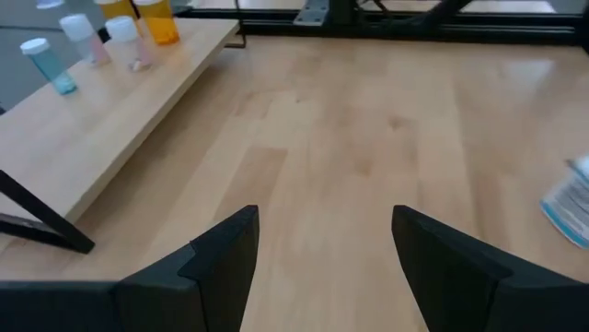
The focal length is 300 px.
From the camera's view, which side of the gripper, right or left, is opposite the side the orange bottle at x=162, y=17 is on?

Right

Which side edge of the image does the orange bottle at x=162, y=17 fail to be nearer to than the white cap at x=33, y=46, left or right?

Left

